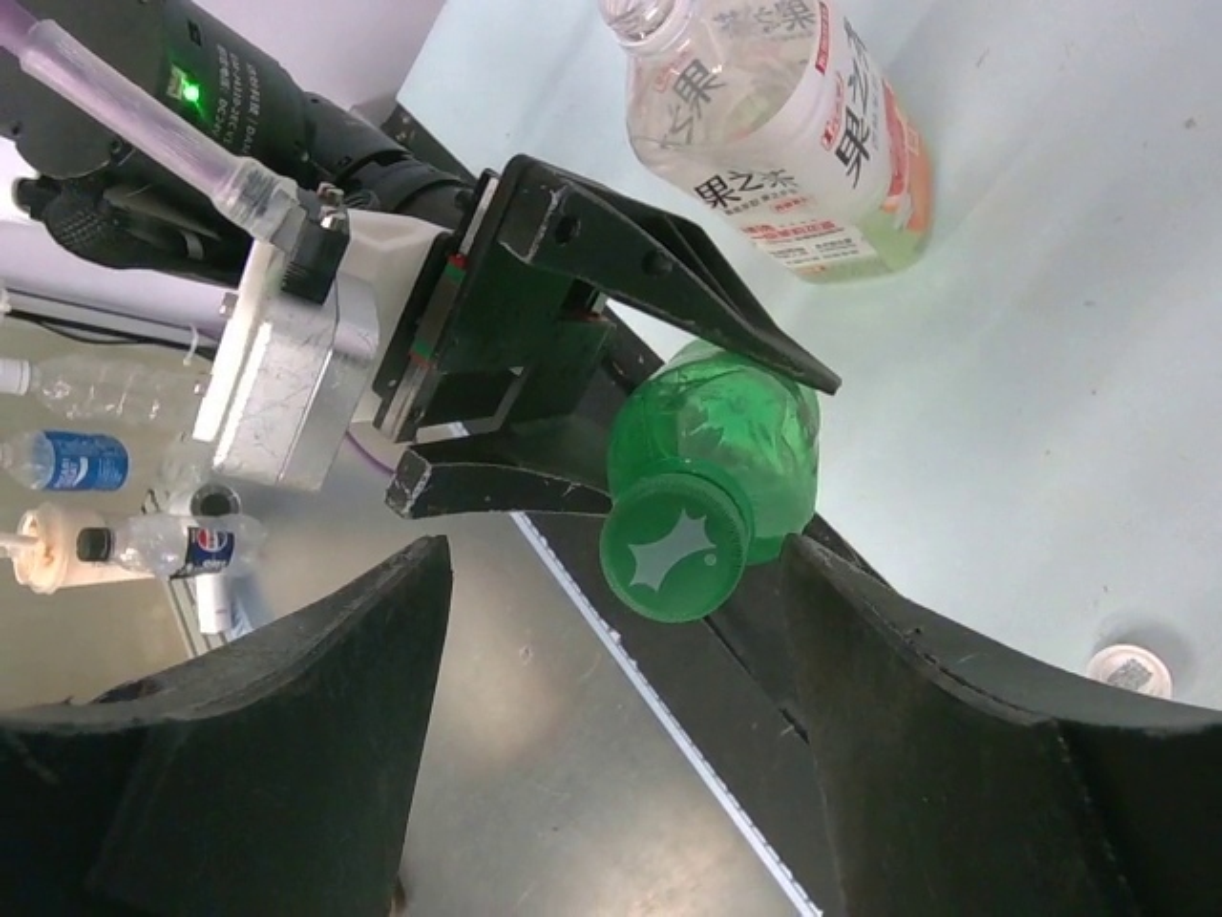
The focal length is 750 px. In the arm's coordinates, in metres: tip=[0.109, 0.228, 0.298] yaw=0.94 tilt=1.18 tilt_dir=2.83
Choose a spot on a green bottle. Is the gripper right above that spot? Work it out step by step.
Green bottle: pixel (715, 440)
Spot straight below the gripper: (616, 547)
Error right in the picture ≈ 0.000 m
Error up in the picture ≈ 0.029 m
Picture right, in the arm's axes = (cos(yaw), sin(yaw)) = (cos(0.94), sin(0.94)) = (0.590, 0.808)
Picture up, in the arm's axes = (-sin(yaw), cos(yaw)) = (-0.808, 0.590)
Move = error right × picture right + error up × picture up = 0.000 × (0.590, 0.808) + 0.029 × (-0.808, 0.590) = (-0.023, 0.017) m
Target = tip + move = (0.109, 0.228) + (-0.023, 0.017) = (0.086, 0.245) m
Length of the move = √((-0.023)² + 0.017²) = 0.029 m
Lined up (within 0.02 m)? 0.029 ≥ 0.02, so no
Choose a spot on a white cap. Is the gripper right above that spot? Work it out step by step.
White cap: pixel (1127, 667)
Spot straight below the gripper: (616, 547)
Error right in the picture ≈ 0.067 m
Error up in the picture ≈ -0.040 m
Picture right, in the arm's axes = (cos(yaw), sin(yaw)) = (cos(0.94), sin(0.94)) = (0.590, 0.808)
Picture up, in the arm's axes = (-sin(yaw), cos(yaw)) = (-0.808, 0.590)
Move = error right × picture right + error up × picture up = 0.067 × (0.590, 0.808) + (-0.040) × (-0.808, 0.590) = (0.072, 0.031) m
Target = tip + move = (0.109, 0.228) + (0.072, 0.031) = (0.181, 0.259) m
Length of the move = √(0.072² + 0.031²) = 0.078 m
Lined up (within 0.02 m)? 0.078 ≥ 0.02, so no
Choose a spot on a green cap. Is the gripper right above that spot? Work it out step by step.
Green cap: pixel (673, 549)
Spot straight below the gripper: (616, 547)
Error right in the picture ≈ 0.011 m
Error up in the picture ≈ 0.000 m
Picture right, in the arm's axes = (cos(yaw), sin(yaw)) = (cos(0.94), sin(0.94)) = (0.590, 0.808)
Picture up, in the arm's axes = (-sin(yaw), cos(yaw)) = (-0.808, 0.590)
Move = error right × picture right + error up × picture up = 0.011 × (0.590, 0.808) + 0.000 × (-0.808, 0.590) = (0.006, 0.009) m
Target = tip + move = (0.109, 0.228) + (0.006, 0.009) = (0.115, 0.237) m
Length of the move = √(0.006² + 0.009²) = 0.011 m
Lined up (within 0.02 m)? 0.011 < 0.02, so yes
